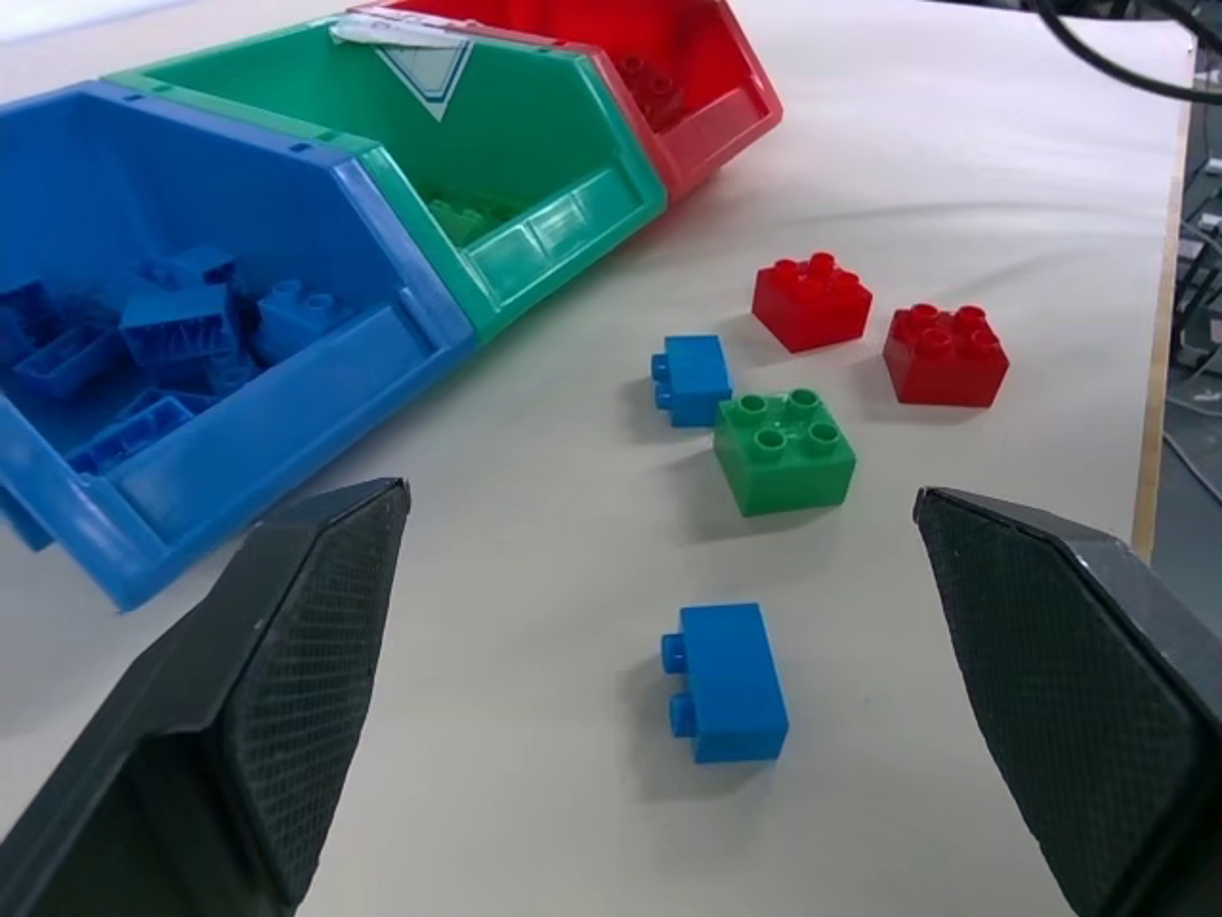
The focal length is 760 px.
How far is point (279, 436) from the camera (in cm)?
19.5
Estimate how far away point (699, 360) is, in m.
0.259
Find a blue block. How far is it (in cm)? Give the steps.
Position in the image: (732, 717)
Edge pixels: (714, 606), (734, 761)
Span in pixels = √((734 − 714)² + (761 − 606)²) = 156 px
Actual span ≈ 3.5 cm
Distance = focal length × actual span / span in pixels = 760 × 3.5 / 156 = 17.1 cm
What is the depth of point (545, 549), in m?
0.218
